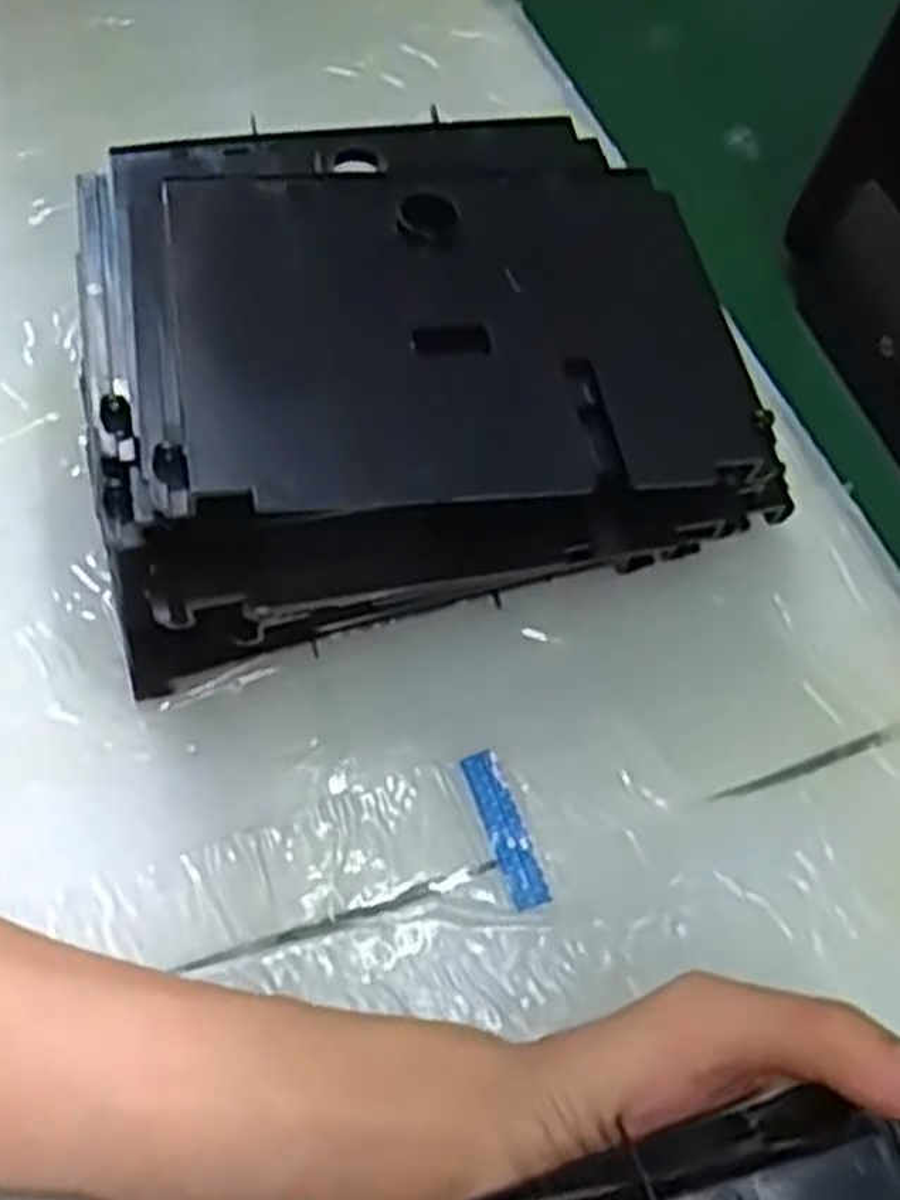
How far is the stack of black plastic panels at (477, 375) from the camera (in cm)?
37.2
